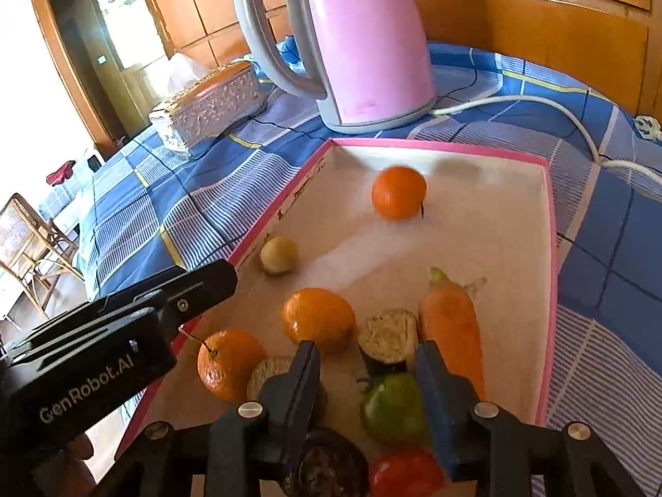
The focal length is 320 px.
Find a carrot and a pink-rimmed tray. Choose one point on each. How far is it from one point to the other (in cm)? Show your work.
Carrot: at (447, 319), depth ≈ 14.0 cm
Pink-rimmed tray: at (488, 220), depth ≈ 20.7 cm
Offset in the image plane ≈ 7.2 cm
Depth offset = 20.7 − 14.0 = 6.7 cm
Straight-line distance = √(offset in the image plane² + depth offset²) = √(7.2² + 6.7²) = 9.8 cm
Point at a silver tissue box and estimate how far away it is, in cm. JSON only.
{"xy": [228, 95], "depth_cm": 40.6}
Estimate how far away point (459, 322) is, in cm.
13.8
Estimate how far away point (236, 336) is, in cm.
15.2
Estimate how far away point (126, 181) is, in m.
0.459
